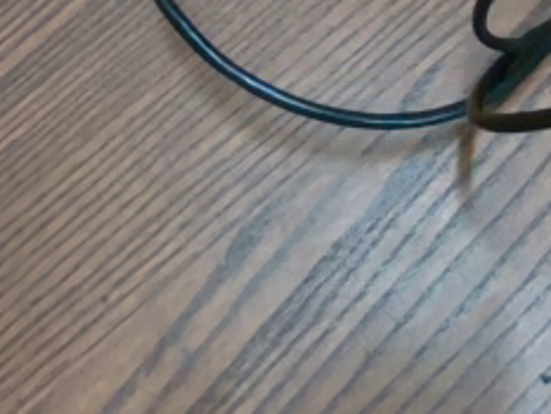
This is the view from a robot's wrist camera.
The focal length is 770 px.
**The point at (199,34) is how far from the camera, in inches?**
10.4in

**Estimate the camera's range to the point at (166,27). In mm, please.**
266mm

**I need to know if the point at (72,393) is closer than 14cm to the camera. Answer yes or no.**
No

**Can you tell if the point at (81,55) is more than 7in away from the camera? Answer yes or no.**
Yes

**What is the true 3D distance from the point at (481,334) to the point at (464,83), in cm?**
8.0cm

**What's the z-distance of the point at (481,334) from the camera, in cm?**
22.5cm

